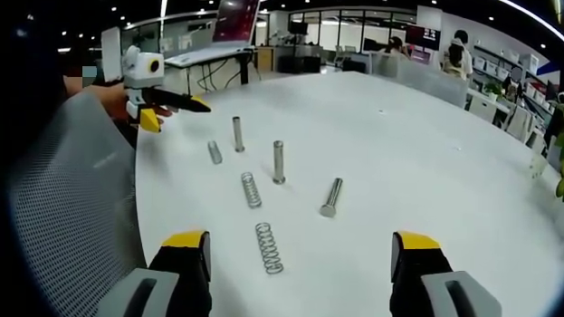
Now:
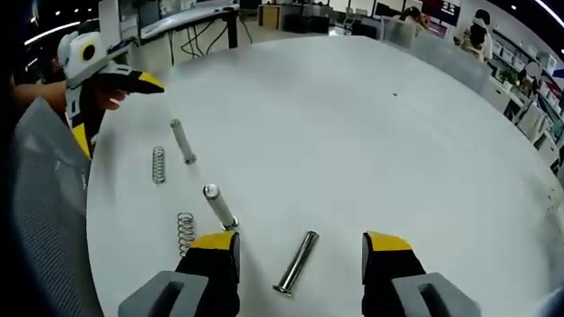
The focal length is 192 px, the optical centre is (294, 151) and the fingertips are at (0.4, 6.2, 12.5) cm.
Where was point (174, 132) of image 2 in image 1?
[233, 126]
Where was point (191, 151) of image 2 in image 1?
[241, 144]
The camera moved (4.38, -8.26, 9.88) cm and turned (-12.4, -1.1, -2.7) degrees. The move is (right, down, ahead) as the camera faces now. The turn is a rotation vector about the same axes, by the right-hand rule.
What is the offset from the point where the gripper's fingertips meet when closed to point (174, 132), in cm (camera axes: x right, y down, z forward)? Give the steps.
In image 1: (233, 126)
Lens distortion: too large to triangulate
Estimated depth ≈ 17.4 cm
Right of the camera ≈ -12.7 cm
Down from the camera ≈ -2.0 cm
From the fingertips = (right, down, depth) − fingertips = (-12.7, -2.0, 17.4) − (0.4, 6.2, 12.5) = (-13.1, -8.2, 4.9) cm
Is that point where the fingertips would close? no
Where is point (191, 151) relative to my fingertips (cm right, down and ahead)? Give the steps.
In image 1: (241, 144)
Lens distortion: too large to triangulate
Estimated depth ≈ 20.6 cm
Right of the camera ≈ -12.3 cm
Down from the camera ≈ 0.0 cm
From the fingertips = (right, down, depth) − fingertips = (-12.3, 0.0, 20.6) − (0.4, 6.2, 12.5) = (-12.7, -6.2, 8.1) cm
Is that point where the fingertips would close? no
